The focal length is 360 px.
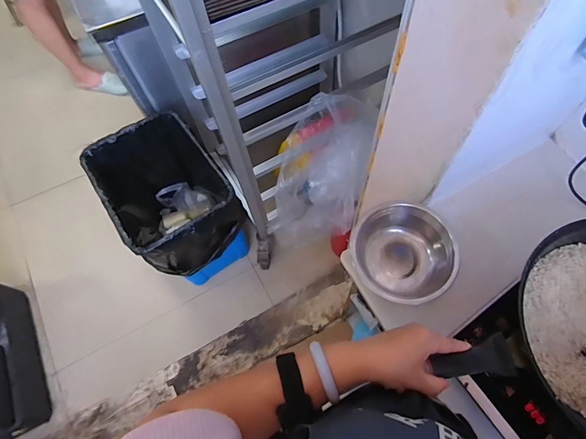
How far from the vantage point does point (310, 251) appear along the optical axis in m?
1.53

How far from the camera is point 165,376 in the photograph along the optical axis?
142.3 cm

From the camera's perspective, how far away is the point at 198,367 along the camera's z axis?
1429 millimetres

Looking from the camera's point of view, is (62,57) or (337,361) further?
(62,57)

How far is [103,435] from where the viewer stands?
53.92 inches

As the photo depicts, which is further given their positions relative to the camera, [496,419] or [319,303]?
[319,303]

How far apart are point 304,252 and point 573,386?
3.694 ft

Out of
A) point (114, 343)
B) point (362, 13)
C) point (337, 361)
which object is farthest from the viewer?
point (114, 343)

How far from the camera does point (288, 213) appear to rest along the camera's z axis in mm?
1185

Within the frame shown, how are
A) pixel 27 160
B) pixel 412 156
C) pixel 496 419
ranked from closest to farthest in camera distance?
pixel 496 419, pixel 412 156, pixel 27 160

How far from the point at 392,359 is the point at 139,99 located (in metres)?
1.24

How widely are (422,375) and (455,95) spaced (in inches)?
14.21

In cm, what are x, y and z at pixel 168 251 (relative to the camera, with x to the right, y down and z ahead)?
(-36.2, 9.4, 109.4)

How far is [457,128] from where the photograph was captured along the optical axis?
19.53 inches

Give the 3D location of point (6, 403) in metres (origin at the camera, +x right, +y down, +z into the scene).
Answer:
(-0.929, 0.605, 1.263)

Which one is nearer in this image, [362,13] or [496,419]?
[496,419]

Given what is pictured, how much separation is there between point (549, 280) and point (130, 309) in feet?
4.71

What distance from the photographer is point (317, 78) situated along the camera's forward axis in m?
1.50

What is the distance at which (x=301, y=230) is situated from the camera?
1.22 metres

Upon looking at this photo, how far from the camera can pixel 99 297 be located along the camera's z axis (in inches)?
58.84

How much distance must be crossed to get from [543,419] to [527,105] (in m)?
0.61

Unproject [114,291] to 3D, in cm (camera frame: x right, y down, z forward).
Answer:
(-69.6, 28.5, 148.2)

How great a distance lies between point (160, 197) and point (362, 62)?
0.98m
